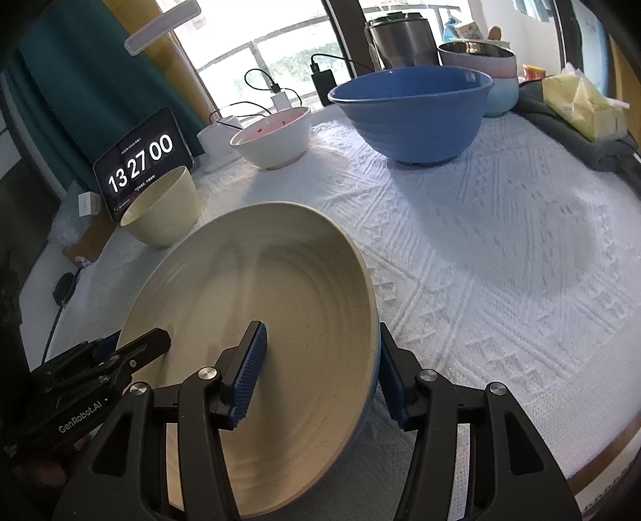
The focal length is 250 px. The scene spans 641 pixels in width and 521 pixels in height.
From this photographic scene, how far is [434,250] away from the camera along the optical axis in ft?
0.501

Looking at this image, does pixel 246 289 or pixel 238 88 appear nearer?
pixel 246 289

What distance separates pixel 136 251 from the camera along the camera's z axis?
1.043ft

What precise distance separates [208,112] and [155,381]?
515 mm

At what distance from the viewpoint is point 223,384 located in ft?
0.235

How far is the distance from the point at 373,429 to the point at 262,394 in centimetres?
6.0

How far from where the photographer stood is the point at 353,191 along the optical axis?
22.2cm

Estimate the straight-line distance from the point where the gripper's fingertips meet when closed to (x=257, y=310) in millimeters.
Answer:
44

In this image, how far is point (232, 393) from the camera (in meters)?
0.070

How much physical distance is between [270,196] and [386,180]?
13.0 cm

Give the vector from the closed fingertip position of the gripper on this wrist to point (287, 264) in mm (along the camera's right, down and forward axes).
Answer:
(-20, -35, 25)

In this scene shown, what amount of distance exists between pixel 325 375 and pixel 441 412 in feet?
0.196

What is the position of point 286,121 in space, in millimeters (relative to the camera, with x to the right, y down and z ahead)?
(-49, -218, 338)

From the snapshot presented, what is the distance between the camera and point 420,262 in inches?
5.97

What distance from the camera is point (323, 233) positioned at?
0.443 feet

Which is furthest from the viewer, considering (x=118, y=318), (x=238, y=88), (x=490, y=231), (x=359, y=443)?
(x=238, y=88)

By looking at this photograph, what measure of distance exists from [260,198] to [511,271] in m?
0.257

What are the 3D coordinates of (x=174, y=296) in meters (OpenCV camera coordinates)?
(-0.116, 0.028, 0.176)

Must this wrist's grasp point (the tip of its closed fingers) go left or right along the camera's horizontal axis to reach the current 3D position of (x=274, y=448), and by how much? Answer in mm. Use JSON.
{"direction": "left", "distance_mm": 21}

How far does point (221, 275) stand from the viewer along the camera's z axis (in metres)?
0.177

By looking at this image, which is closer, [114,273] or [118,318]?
[118,318]

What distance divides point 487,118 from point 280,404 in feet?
1.298

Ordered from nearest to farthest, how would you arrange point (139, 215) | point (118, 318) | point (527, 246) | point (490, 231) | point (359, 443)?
point (359, 443) < point (527, 246) < point (490, 231) < point (118, 318) < point (139, 215)

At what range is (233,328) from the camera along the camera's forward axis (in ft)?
0.491

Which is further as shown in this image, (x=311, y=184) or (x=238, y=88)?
(x=238, y=88)

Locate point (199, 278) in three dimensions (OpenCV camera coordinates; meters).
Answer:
(-0.094, 0.013, 0.181)

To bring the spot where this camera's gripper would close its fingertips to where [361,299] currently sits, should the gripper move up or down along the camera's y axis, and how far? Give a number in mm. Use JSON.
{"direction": "up", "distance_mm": 20}
